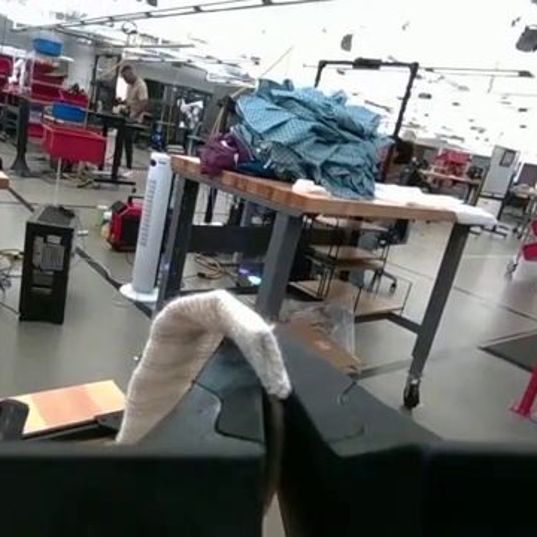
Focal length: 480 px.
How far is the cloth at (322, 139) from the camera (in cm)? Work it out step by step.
True size ≈ 54.3 cm
Edge pixels: (240, 114), (378, 156)
Size in pixels = √((378 − 240)² + (156 − 114)²) = 144 px
Distance = focal length × true size / size in pixels = 480 × 54.3 / 144 = 181.0 cm
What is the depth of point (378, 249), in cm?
289.3
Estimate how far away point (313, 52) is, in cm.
519.2
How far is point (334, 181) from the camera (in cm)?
166.8
